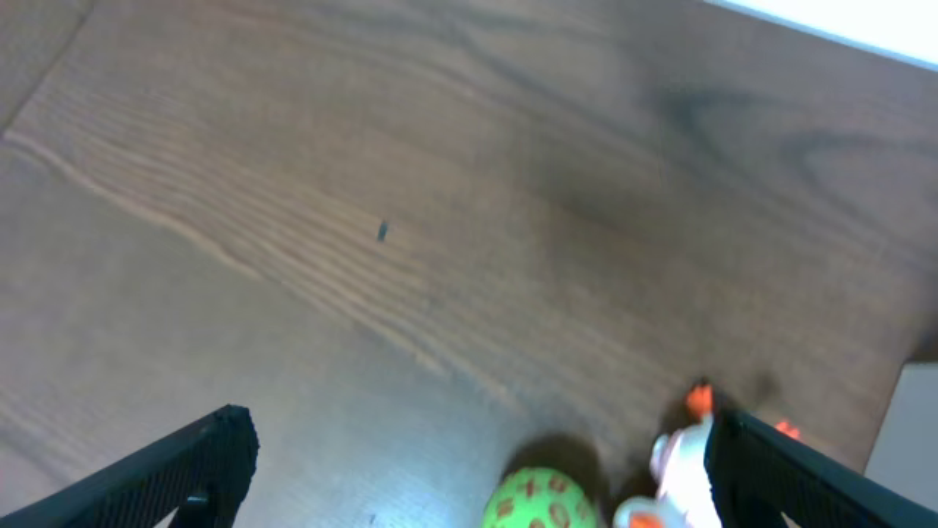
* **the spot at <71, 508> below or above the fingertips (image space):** below
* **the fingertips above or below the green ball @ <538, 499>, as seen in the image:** above
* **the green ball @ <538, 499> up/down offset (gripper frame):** 15.5 centimetres down
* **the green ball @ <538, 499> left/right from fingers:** 3.6 centimetres right
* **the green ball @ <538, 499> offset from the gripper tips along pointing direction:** 10.4 centimetres
